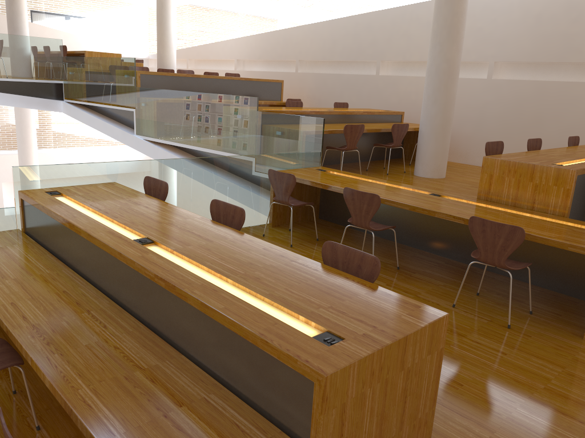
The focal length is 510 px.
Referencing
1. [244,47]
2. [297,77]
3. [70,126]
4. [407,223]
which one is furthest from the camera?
[70,126]

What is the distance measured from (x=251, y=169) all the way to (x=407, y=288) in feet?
6.94

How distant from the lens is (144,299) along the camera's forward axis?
2517 millimetres

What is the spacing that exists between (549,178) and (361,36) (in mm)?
6464

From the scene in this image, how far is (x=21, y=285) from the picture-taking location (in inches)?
114

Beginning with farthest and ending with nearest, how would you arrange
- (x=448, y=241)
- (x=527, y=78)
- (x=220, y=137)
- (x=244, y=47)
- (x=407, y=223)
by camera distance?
(x=244, y=47) > (x=527, y=78) > (x=220, y=137) > (x=407, y=223) > (x=448, y=241)

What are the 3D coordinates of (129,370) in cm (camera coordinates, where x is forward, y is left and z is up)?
(213, 68, -64)

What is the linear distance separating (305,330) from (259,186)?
138 inches

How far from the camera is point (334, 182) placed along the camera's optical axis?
16.0 feet

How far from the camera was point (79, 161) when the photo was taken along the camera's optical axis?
14.8 metres

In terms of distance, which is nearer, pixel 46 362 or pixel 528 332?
pixel 46 362

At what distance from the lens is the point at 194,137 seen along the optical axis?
289 inches

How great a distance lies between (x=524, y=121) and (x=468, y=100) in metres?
0.98

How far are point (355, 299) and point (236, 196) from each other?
3.16m

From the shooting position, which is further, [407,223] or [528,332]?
[407,223]

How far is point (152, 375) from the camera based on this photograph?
6.91ft

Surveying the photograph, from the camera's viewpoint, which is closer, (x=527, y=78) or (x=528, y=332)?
(x=528, y=332)

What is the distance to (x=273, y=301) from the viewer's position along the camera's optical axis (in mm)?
2140

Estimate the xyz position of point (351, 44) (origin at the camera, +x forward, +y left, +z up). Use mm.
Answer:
(9844, -1138, 3402)

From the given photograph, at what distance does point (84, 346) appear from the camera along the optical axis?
7.54 feet

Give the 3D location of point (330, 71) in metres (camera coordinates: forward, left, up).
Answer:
(10.60, -0.80, 3.10)

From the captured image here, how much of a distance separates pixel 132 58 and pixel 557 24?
251 inches

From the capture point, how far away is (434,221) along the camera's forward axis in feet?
15.8
